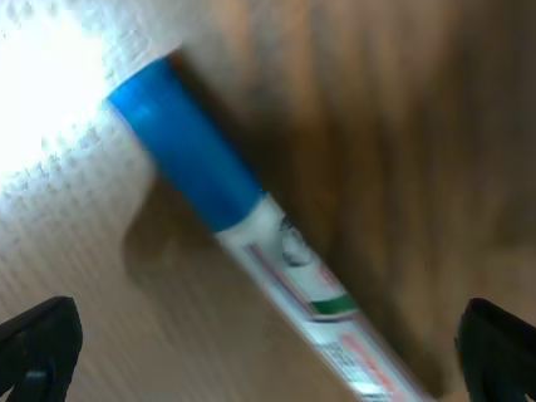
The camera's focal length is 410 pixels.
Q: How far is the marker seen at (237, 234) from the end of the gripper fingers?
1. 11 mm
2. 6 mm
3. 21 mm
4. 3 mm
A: 3
